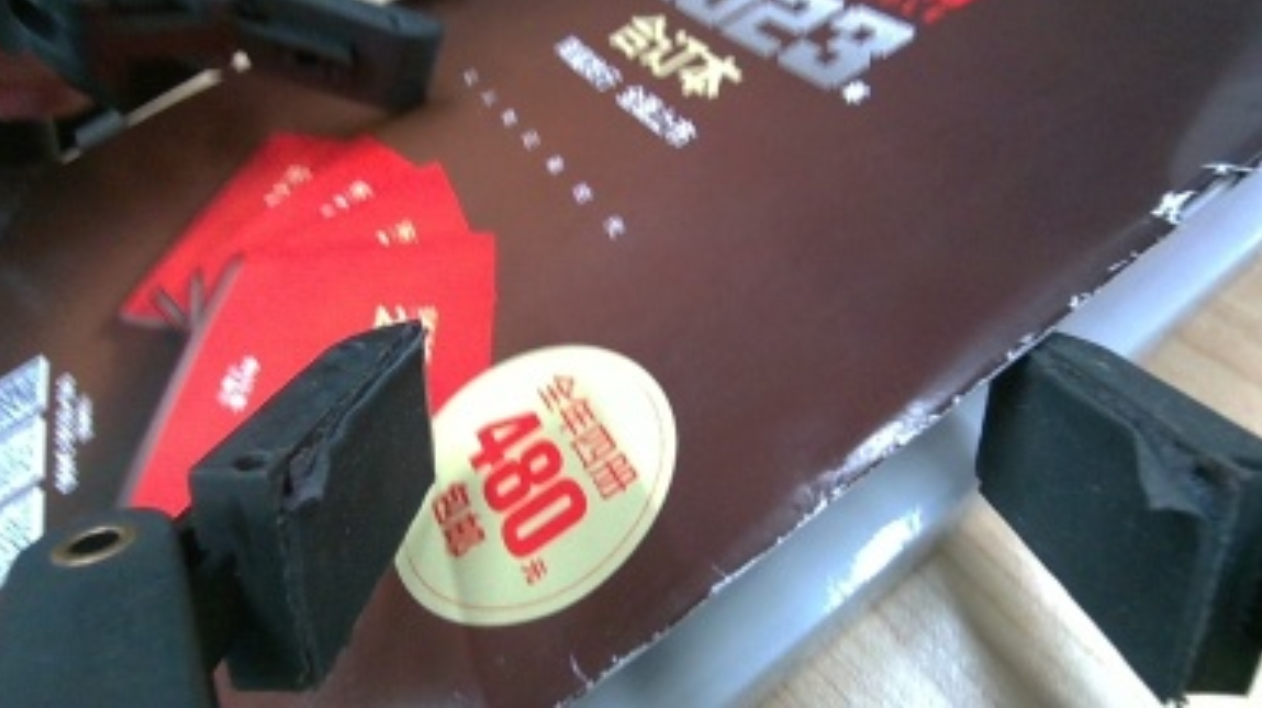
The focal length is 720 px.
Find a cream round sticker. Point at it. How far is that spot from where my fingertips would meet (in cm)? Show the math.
Where the fingertips would meet: pixel (699, 354), depth ~ 11.2 cm
Cream round sticker: pixel (555, 429), depth ~ 11.2 cm
Ahead = object depth - fingertip depth = 11.2 - 11.2 = 0.0 cm
Right of the fingertips ~ -2.3 cm
Down from the fingertips ~ 1.2 cm
Straight-line distance = sqrt(ahead**2 + right**2 + down**2) = sqrt(0.0**2 + (-2.3)**2 + 1.2**2) = 2.6 cm
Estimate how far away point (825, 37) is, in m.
0.150
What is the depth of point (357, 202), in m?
0.159
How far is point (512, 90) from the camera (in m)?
0.170
